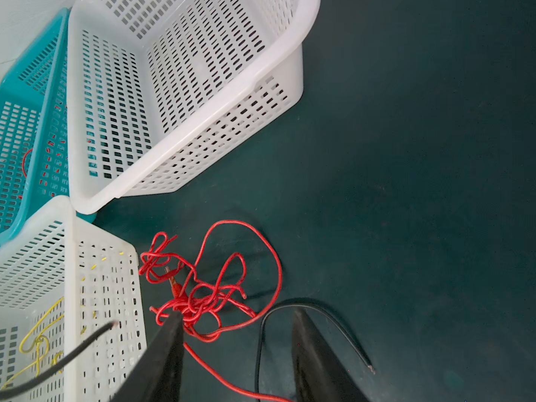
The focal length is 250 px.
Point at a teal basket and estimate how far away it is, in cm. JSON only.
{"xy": [25, 133], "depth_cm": 51.0}
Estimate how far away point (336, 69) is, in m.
0.24
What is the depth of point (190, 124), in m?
0.18
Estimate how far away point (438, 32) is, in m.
0.20
